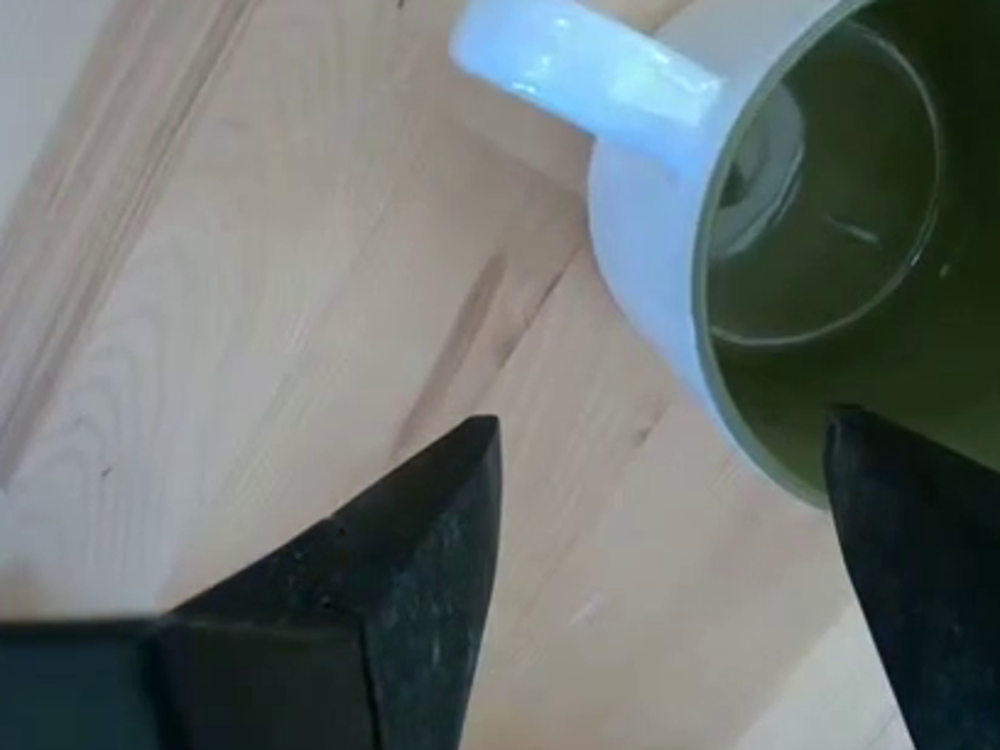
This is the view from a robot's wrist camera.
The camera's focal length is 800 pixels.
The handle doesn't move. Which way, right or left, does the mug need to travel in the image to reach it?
Left.
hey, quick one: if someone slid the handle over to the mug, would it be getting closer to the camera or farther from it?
Farther.
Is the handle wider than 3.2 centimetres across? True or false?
False.
